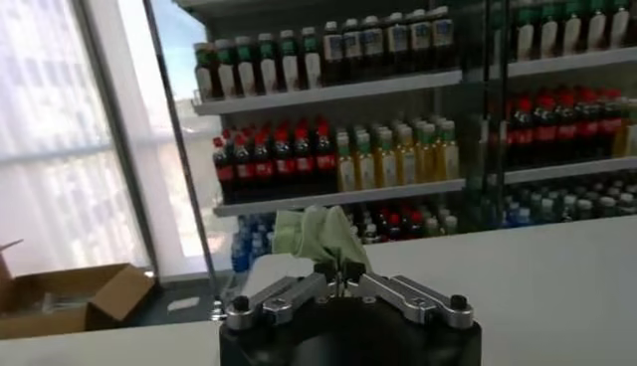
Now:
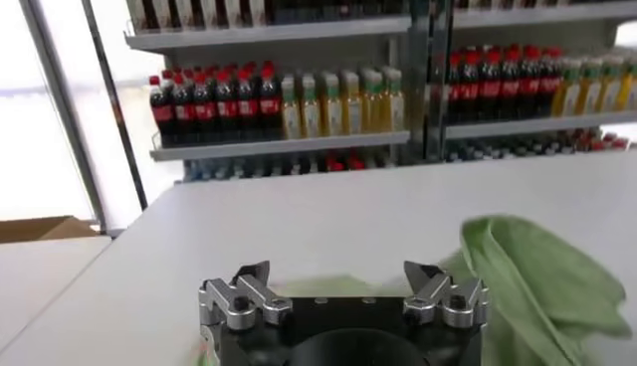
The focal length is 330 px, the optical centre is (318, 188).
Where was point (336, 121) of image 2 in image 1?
[391, 173]
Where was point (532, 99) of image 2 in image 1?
[592, 141]
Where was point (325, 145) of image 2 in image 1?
[381, 196]
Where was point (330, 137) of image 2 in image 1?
[386, 188]
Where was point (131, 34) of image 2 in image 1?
[199, 103]
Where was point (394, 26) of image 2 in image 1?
[446, 79]
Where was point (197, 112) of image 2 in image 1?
[258, 170]
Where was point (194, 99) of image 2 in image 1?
[254, 158]
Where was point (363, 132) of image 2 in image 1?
[418, 182]
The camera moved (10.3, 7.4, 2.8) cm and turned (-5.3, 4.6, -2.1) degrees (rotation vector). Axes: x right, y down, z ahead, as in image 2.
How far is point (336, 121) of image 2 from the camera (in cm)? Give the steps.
Same point in image 1: (391, 173)
Lens distortion: small
Corrected for the turn = (391, 173) rotated by (5.3, -4.6, 2.1) degrees = (365, 145)
Shift in x = 365 - 336 = 29 px
Pixels from centre = 365 - 318 = 47 px
Depth = (focal length × move right - pixels from centre × move ahead) / shift = (330 × 10.3 - 47 × 2.8) / 29 = (3399 - 131.6) / 29 = 3267.4 / 29 = 112.7 cm
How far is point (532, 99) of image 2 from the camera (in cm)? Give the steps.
Same point in image 1: (592, 141)
Lens distortion: small
Corrected for the turn = (592, 141) rotated by (5.3, -4.6, 2.1) degrees = (556, 122)
Shift in x = 556 - 532 = 24 px
Pixels from centre = 556 - 318 = 238 px
Depth = (focal length × move right - pixels from centre × move ahead) / shift = (330 × 10.3 - 238 × 2.8) / 24 = (3399 - 666.4) / 24 = 2732.6 / 24 = 113.9 cm
